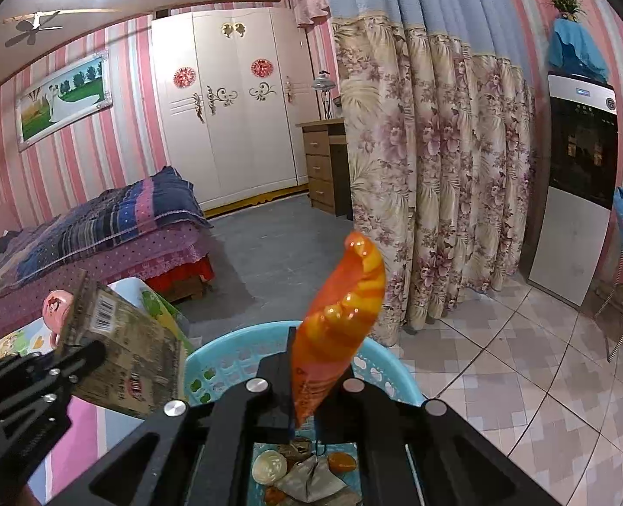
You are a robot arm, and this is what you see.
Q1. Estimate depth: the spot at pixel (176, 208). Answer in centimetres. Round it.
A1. 101 centimetres.

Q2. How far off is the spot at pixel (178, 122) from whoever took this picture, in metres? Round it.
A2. 1.96 metres.

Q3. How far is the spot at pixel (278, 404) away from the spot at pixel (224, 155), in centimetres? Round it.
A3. 256 centimetres.

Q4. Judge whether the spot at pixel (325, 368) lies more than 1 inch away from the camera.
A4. Yes.

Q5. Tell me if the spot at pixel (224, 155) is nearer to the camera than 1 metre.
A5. No.

